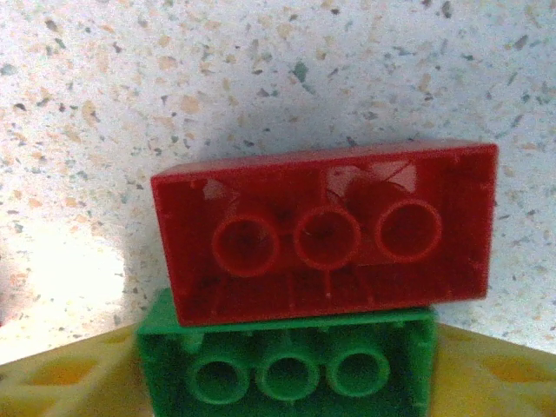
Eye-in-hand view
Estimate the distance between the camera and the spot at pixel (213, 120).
8.1 cm

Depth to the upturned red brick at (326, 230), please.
8.0 cm

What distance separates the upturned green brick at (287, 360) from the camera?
8.3 cm

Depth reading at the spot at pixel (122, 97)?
8.0 cm

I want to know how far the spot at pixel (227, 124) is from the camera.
8.2 cm

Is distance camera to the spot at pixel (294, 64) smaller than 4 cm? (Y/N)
N

